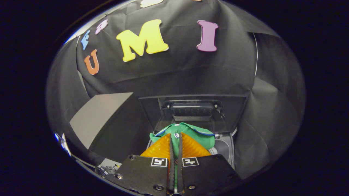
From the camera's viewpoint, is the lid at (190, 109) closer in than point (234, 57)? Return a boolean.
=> True
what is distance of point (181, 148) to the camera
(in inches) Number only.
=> 3.6
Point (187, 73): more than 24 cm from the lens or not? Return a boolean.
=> True
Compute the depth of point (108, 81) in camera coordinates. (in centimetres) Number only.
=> 65.7
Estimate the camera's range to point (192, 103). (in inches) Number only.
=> 10.1
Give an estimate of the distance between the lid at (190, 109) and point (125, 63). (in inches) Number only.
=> 25.0
